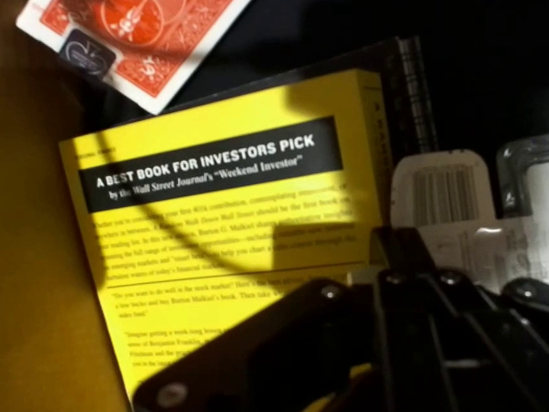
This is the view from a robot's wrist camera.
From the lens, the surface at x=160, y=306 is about 8.5 inches away.
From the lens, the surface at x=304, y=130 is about 6.9 inches away.
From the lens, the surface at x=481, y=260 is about 6.5 inches away.
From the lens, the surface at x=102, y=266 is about 8.8 inches away.
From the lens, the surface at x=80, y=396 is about 8.2 inches away.
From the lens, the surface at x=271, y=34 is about 8.5 inches away.
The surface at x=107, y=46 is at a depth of 8.5 inches.
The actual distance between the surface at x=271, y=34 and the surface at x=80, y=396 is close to 7.1 inches.
